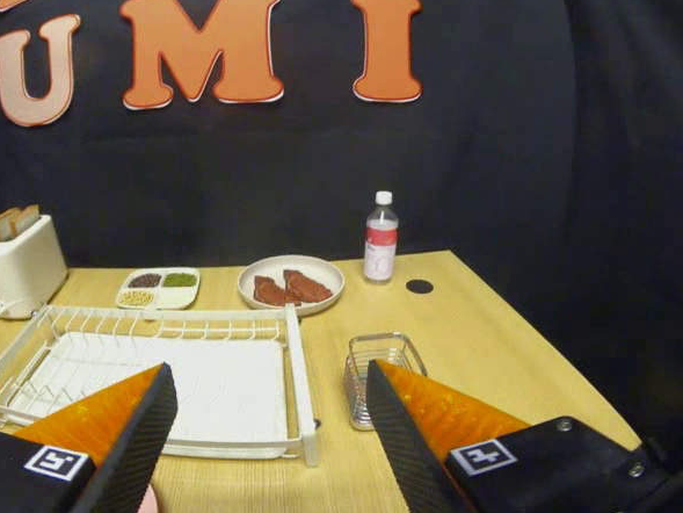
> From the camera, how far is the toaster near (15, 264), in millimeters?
About 449 mm.
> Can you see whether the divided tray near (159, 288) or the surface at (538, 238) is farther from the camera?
The surface at (538, 238).
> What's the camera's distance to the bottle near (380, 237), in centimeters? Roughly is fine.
About 69 cm.
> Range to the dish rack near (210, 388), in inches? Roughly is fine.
About 17 in.
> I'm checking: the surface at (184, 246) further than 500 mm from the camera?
Yes.
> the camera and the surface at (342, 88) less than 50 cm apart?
No.
